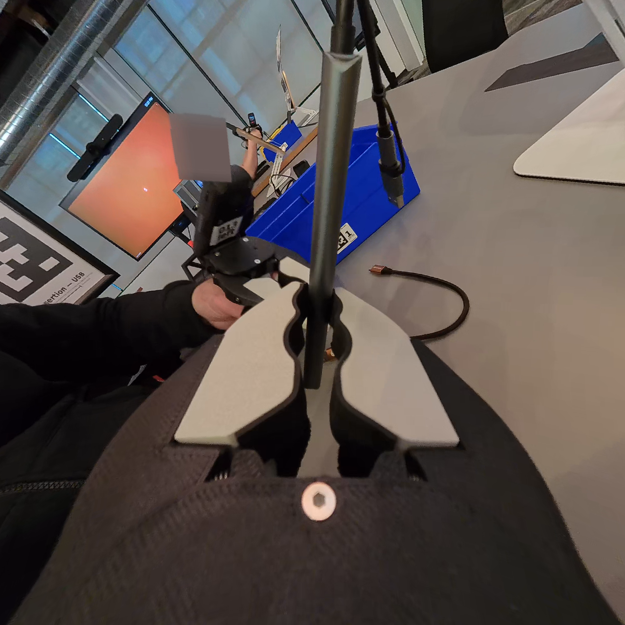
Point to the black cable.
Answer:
(466, 302)

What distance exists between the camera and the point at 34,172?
13.800ft

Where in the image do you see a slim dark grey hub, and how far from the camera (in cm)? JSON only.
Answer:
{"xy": [332, 193], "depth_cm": 8.6}

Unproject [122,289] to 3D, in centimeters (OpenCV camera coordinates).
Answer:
(-328.2, -41.5, 493.4)

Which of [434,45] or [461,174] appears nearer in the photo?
[461,174]

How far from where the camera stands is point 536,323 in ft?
0.63

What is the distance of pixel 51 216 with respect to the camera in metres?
4.46

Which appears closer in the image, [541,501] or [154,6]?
[541,501]

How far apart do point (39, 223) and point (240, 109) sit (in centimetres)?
463.4

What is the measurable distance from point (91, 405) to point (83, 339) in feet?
0.41

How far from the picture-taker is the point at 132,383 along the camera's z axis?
537 mm

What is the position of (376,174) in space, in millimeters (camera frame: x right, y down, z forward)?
(89, -189, 375)

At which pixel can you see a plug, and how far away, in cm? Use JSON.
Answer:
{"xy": [390, 180], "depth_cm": 17.9}

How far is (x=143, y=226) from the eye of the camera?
11.669ft

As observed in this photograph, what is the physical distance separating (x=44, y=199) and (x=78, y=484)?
598.4 cm

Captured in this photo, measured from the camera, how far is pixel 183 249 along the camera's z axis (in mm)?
4487

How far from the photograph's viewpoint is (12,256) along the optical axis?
0.64m

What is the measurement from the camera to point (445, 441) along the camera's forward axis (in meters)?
0.06

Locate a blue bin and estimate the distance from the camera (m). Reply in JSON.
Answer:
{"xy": [367, 208], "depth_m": 0.400}

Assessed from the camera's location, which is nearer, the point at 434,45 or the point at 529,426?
the point at 529,426

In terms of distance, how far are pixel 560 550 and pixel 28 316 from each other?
535 millimetres
